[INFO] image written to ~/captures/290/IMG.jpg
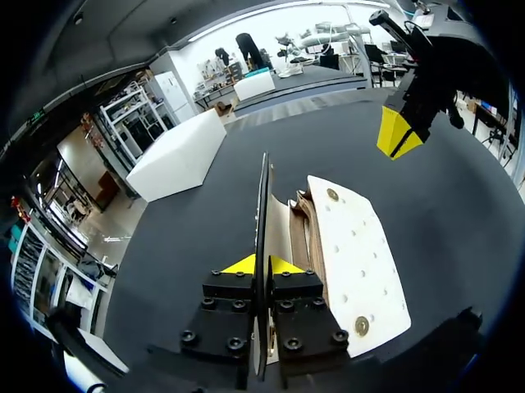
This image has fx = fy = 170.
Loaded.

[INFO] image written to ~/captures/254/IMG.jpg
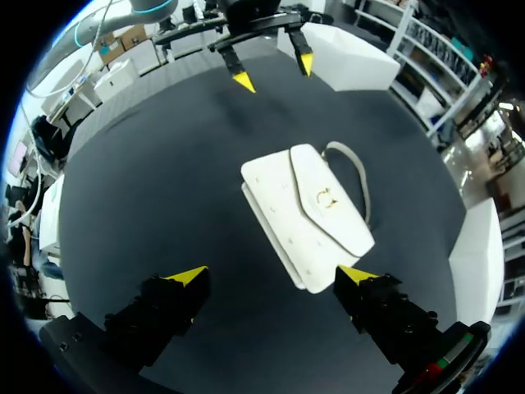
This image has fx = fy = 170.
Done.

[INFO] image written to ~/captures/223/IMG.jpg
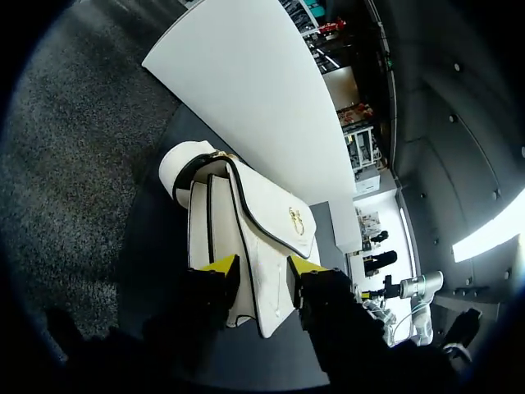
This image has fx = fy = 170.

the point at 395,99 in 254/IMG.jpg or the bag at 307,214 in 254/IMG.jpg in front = bag at 307,214 in 254/IMG.jpg
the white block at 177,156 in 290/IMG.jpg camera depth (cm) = 45.7
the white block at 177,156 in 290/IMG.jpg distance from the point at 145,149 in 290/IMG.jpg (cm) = 308.0
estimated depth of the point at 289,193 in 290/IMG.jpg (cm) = 37.2
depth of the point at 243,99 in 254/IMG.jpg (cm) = 36.6
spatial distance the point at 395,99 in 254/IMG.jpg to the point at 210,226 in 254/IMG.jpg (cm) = 77.7
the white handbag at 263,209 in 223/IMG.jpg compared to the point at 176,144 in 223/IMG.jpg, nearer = white handbag at 263,209 in 223/IMG.jpg
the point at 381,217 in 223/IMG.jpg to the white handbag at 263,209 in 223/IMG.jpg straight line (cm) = 593.5
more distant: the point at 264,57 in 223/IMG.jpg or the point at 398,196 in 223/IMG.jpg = point at 398,196 in 223/IMG.jpg
